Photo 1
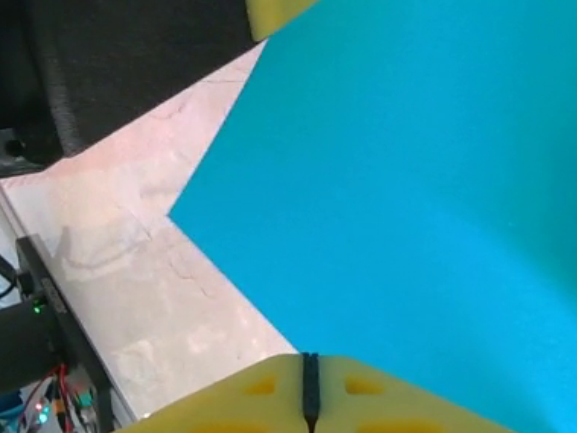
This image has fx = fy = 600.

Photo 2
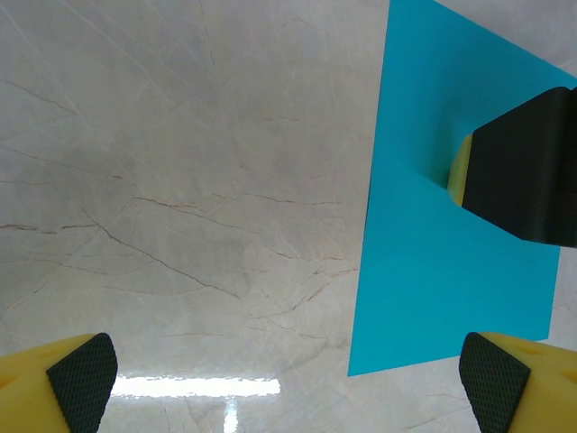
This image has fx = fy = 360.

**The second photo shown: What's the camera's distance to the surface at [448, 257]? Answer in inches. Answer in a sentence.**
That's 8.1 in.

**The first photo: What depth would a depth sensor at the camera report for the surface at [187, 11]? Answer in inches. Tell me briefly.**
About 3.4 in from the camera.

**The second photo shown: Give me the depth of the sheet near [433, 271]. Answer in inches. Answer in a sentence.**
The sheet near [433, 271] sits about 7.9 in away.

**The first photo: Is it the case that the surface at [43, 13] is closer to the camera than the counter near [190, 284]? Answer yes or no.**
yes

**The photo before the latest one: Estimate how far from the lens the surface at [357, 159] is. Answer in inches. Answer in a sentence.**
It's roughly 5.3 in from the lens.

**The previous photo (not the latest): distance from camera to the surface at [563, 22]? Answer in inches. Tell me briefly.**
About 3.4 in.

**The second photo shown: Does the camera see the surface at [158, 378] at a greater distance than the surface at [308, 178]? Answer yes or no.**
no

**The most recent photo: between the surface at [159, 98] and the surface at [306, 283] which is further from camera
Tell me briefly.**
Probably the surface at [306, 283].

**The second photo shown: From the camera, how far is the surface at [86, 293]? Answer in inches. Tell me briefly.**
Maybe 4.7 in.

